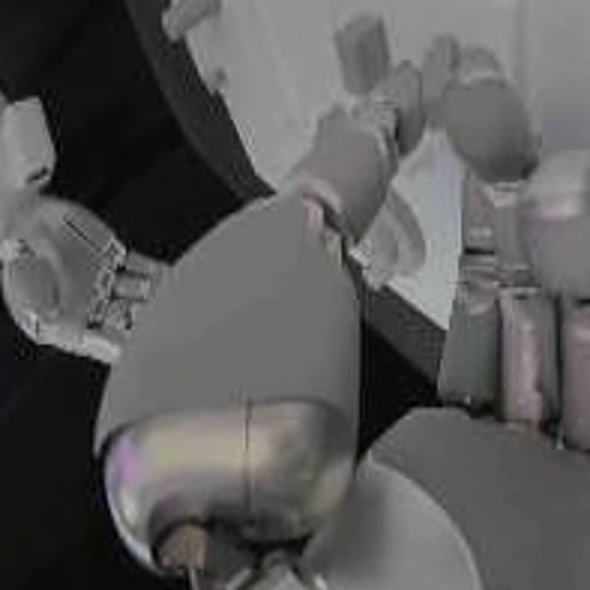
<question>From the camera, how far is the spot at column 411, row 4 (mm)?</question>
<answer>~116 millimeters.</answer>
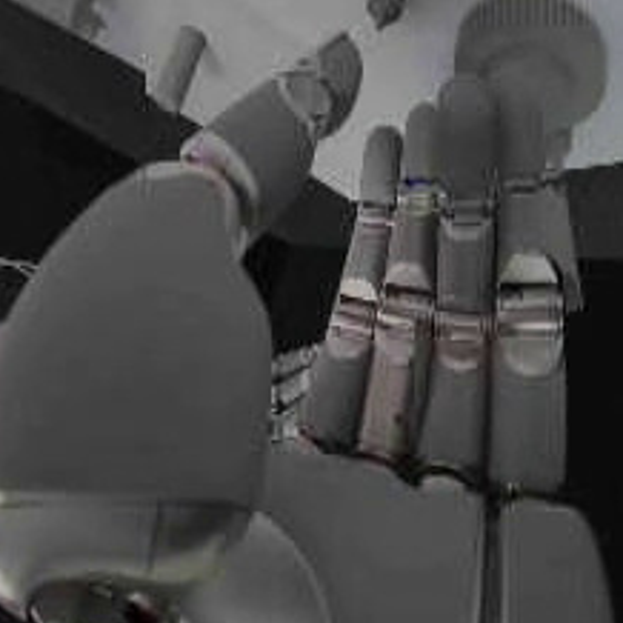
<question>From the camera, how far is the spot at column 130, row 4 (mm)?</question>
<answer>~183 millimeters.</answer>
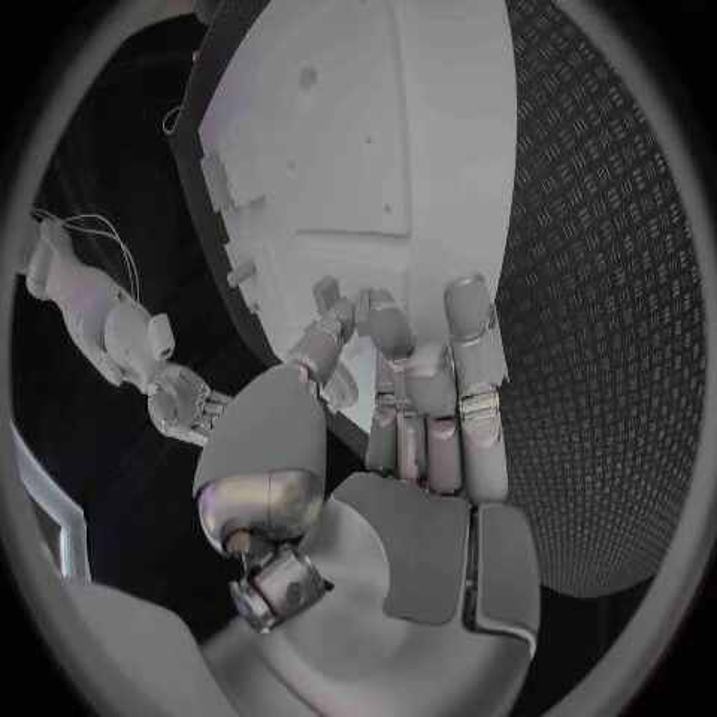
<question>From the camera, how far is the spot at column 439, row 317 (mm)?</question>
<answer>~119 millimeters.</answer>
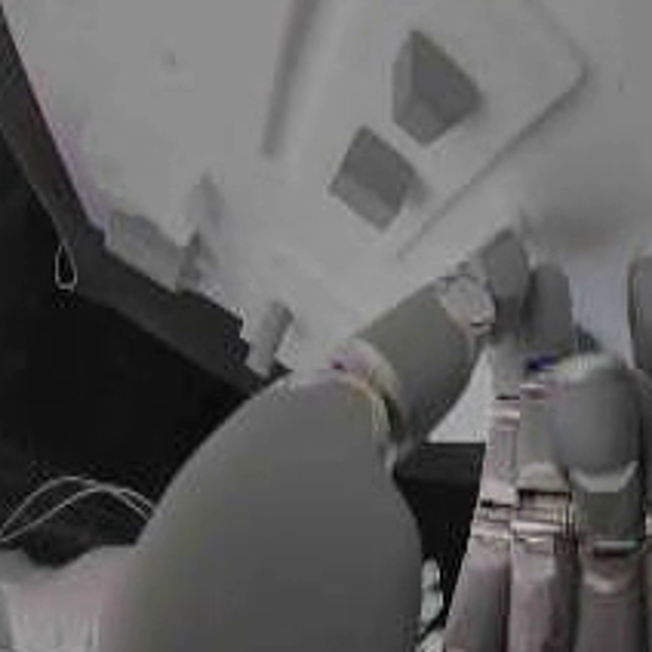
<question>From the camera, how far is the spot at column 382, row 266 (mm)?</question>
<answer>~198 millimeters.</answer>
